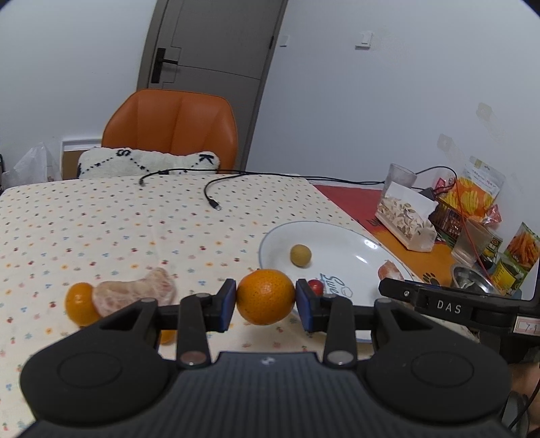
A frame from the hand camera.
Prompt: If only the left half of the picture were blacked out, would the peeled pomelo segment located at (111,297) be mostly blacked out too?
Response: Yes

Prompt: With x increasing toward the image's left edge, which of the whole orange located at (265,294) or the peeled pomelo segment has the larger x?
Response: The peeled pomelo segment

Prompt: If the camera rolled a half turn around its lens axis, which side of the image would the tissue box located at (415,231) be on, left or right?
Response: Left

